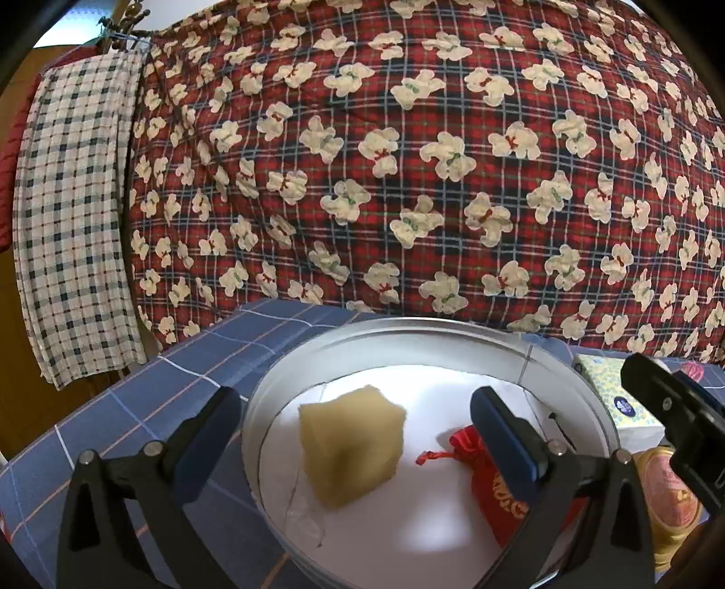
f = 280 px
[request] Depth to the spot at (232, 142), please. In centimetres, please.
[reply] Maybe 39.9 cm.
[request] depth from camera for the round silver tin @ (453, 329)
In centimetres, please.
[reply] Its depth is about 28.9 cm.
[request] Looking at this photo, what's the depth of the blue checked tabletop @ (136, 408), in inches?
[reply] Close to 8.0 in.
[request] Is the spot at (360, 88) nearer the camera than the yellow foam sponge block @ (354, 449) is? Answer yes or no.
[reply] No.
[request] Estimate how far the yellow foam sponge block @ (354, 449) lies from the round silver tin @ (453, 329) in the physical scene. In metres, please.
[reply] Somewhere around 0.193 m.
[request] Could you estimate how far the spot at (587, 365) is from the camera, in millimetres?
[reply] Roughly 214 mm.
